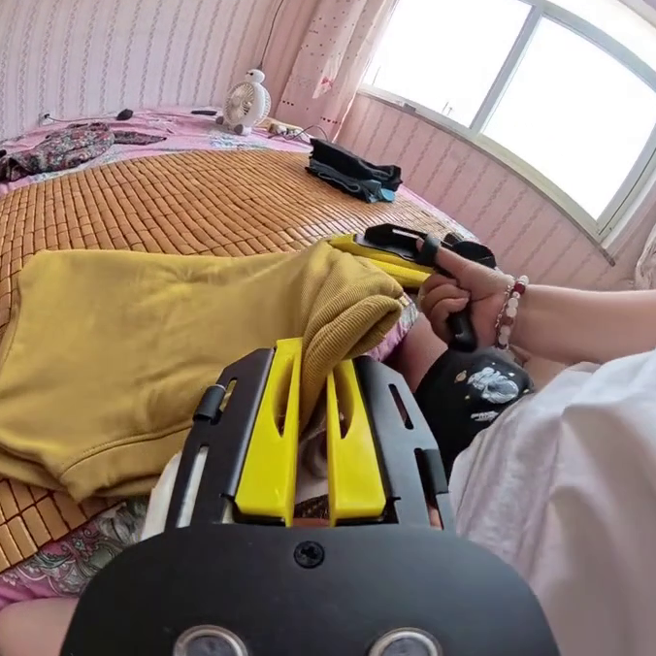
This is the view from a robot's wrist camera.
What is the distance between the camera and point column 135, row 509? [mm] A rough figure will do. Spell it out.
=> one hundred fifty-seven millimetres
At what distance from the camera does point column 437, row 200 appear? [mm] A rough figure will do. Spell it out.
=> one thousand three hundred eighty-two millimetres
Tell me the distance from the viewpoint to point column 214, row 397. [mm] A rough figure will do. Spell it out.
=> eighty-five millimetres
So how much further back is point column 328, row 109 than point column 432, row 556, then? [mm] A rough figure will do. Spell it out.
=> one thousand three hundred fifty-three millimetres
